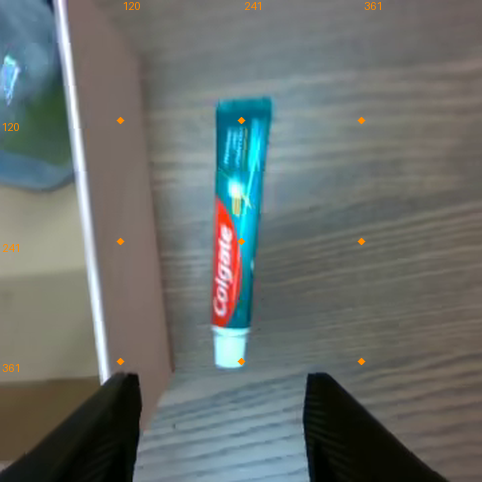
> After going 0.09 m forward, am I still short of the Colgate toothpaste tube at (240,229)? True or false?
true
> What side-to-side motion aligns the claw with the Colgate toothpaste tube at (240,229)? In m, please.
0.014 to the right
